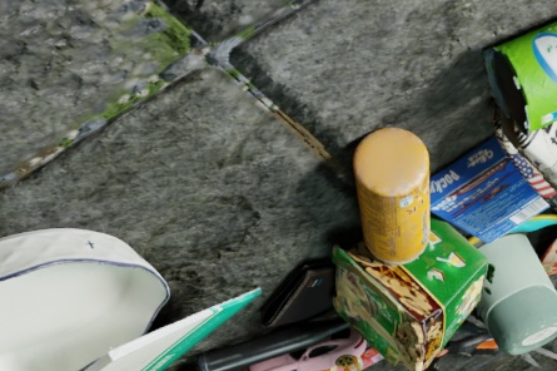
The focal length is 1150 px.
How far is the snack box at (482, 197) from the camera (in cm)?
104.2
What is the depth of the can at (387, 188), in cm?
92.7
